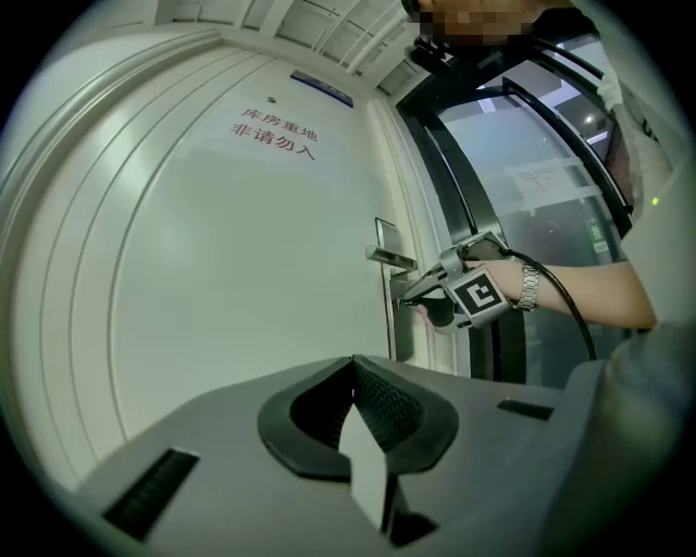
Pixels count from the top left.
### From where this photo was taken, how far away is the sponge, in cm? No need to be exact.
Not visible.

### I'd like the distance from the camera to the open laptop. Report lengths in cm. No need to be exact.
No open laptop in this image.

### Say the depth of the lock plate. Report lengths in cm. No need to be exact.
32 cm.

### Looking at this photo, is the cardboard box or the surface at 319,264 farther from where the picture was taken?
No cardboard box in this image.

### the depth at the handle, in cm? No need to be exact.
26 cm.

